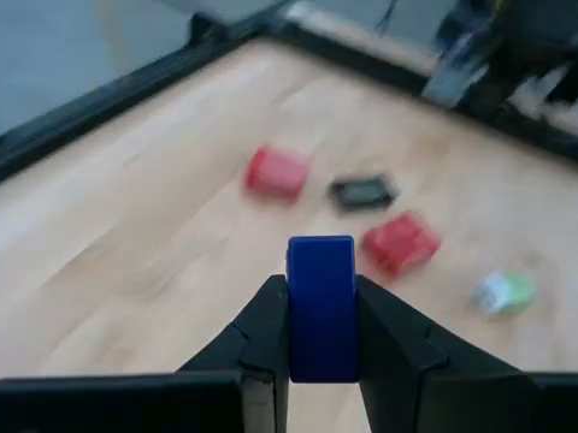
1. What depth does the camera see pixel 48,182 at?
35.3 cm
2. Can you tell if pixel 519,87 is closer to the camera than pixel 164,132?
no
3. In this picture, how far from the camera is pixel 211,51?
55.1 cm
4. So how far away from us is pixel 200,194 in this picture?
37.7 cm
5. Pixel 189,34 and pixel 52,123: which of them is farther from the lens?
pixel 189,34
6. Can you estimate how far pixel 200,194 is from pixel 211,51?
27.6 cm
